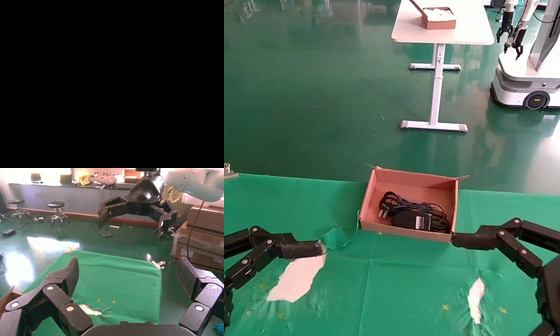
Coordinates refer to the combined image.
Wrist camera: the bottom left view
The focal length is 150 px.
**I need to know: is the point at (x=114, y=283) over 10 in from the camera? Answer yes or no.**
Yes

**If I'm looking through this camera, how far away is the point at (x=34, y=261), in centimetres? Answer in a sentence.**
The depth of the point at (x=34, y=261) is 199.1 cm.

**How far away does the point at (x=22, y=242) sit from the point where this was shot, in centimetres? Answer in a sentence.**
The point at (x=22, y=242) has a depth from the camera of 237.1 cm.

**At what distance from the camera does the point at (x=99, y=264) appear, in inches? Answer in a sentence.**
Measured from the camera, the point at (x=99, y=264) is 32.0 in away.

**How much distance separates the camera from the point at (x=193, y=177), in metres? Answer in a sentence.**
Measured from the camera, the point at (x=193, y=177) is 0.468 m away.

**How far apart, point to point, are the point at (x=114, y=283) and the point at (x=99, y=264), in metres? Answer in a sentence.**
The 3D distance between the point at (x=114, y=283) and the point at (x=99, y=264) comes to 0.155 m.

